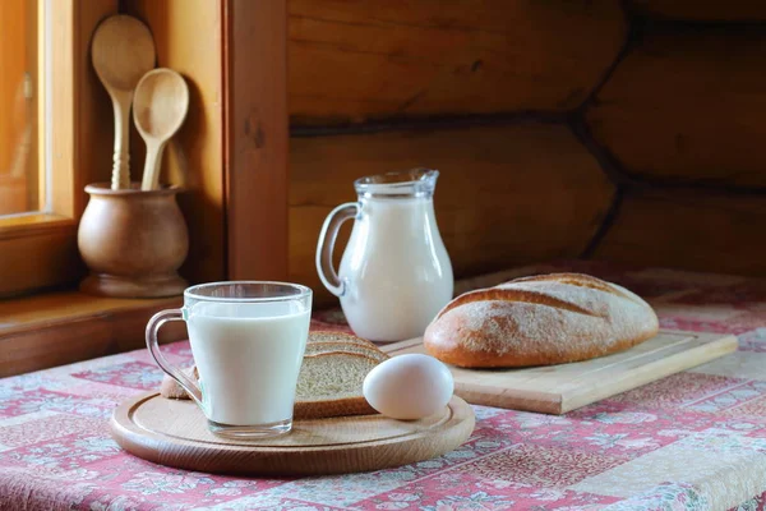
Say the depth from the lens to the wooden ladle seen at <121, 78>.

1.71m

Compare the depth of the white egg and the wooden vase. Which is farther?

The wooden vase

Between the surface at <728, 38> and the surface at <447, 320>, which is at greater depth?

The surface at <728, 38>

